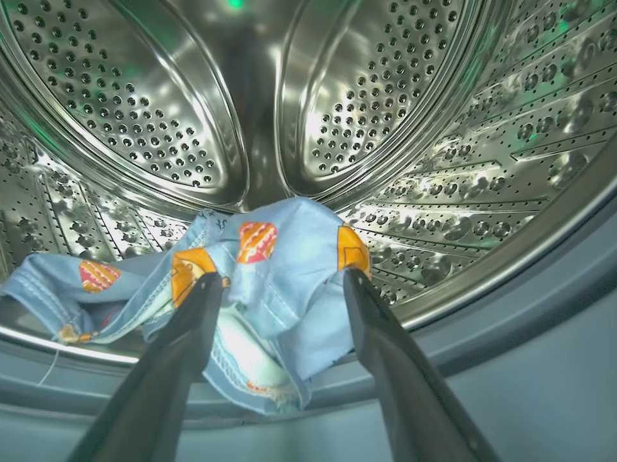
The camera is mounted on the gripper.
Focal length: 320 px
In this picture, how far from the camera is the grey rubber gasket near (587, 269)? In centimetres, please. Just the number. 11.9
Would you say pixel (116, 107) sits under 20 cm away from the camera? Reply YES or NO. NO.
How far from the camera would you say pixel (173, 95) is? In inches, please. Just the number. 13.0
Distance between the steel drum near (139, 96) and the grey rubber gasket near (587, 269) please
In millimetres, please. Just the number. 392
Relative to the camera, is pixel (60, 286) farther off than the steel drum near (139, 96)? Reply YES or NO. NO.
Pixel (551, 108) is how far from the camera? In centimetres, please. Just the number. 24.5
